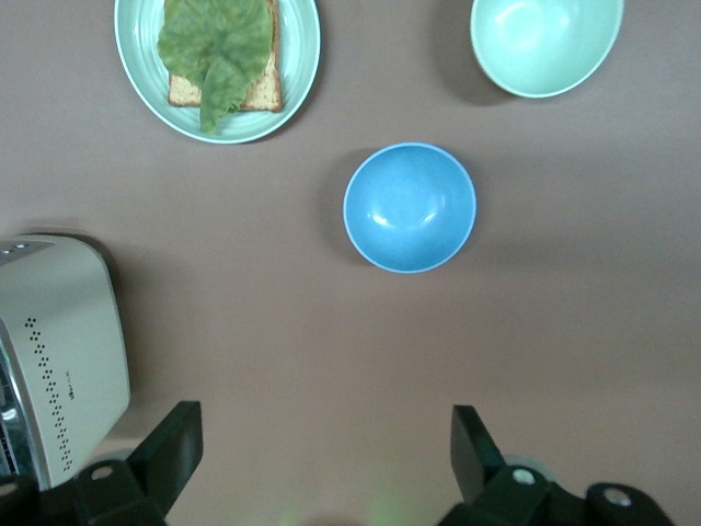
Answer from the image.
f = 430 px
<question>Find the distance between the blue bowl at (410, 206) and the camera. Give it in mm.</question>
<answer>Its depth is about 475 mm.</answer>
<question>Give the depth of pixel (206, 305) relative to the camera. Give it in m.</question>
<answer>0.525 m or so.</answer>
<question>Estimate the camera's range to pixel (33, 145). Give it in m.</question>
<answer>Maybe 0.463 m.</answer>
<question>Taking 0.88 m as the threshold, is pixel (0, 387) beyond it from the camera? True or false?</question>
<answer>False</answer>
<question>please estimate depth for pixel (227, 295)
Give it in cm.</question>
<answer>52.1 cm or so.</answer>
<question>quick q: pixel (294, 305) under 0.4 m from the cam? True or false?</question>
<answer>False</answer>
